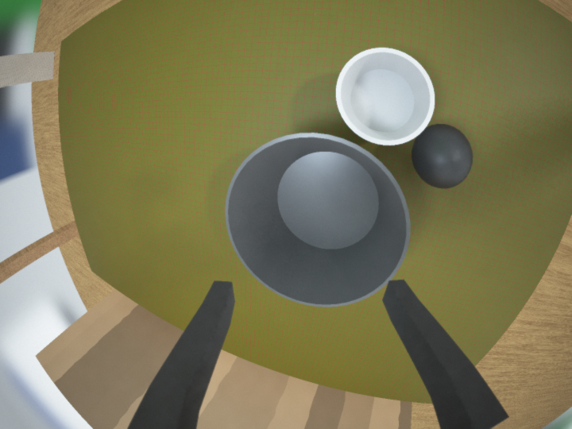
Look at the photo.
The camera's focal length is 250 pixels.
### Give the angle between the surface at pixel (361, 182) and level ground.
approximately 0°

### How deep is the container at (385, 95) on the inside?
approximately 0.05 m

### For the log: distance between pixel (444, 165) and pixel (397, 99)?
approximately 0.08 m

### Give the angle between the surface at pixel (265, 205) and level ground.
approximately 73°

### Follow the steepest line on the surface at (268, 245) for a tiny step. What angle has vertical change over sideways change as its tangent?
approximately 74°

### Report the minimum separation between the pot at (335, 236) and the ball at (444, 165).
approximately 0.03 m

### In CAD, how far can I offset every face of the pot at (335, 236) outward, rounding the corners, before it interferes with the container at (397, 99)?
approximately 0.01 m

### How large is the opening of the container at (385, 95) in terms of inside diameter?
approximately 0.07 m

